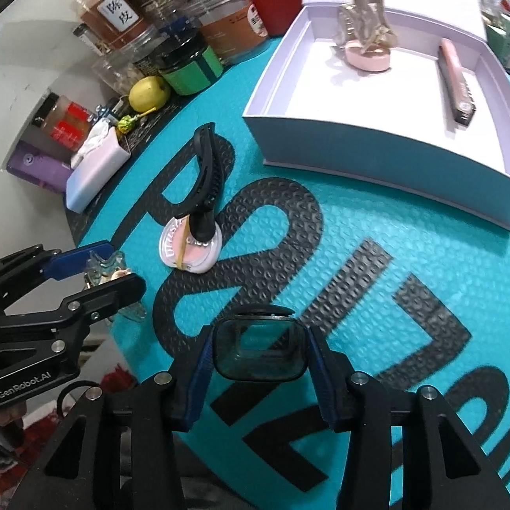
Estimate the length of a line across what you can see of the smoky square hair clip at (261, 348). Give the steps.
Actual size ~ 3.7 cm
Edges: (261, 307), (261, 382)
Apparent size = 382 - 307 = 75 px
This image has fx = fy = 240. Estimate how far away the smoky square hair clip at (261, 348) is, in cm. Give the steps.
Distance from the camera = focal length * actual size / apparent size = 240 * 3.7 / 75 = 11.8 cm
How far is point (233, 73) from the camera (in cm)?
23.0
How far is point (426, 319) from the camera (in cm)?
13.2
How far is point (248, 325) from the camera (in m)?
0.109
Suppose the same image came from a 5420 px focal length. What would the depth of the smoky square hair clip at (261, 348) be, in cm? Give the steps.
Distance from the camera = focal length * actual size / apparent size = 5420 * 3.7 / 75 = 267.4 cm
